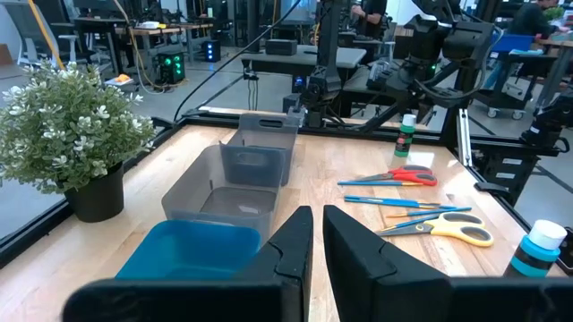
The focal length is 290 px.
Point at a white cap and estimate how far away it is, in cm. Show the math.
Pixel: (548, 233)
Edges: (541, 247), (553, 223)
Size in pixels = sqrt((553 - 541)^2 + (247 - 223)^2) = 27 px
Actual size: about 3.0 cm
Distance = focal length * actual size / size in pixels = 290 * 3.0 / 27 = 32.2 cm
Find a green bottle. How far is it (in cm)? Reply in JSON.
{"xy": [408, 120], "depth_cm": 63.9}
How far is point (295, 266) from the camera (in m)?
0.062
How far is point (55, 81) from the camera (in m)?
0.340
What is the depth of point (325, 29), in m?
0.681
